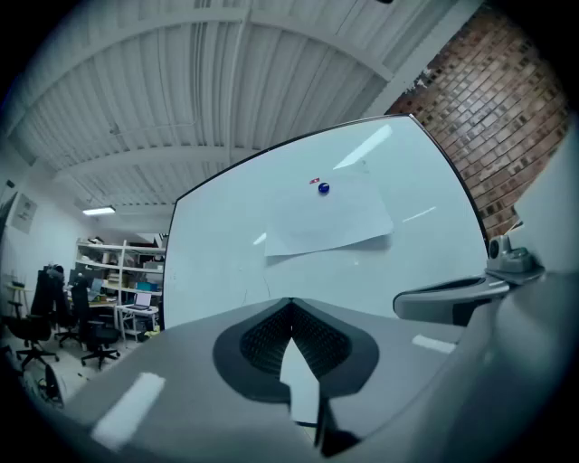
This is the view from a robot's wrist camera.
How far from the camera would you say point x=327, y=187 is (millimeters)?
Depth: 356 millimetres.

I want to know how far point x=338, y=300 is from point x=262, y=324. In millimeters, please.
Best guess: 253 millimetres.

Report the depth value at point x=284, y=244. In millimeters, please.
Looks like 356 millimetres.

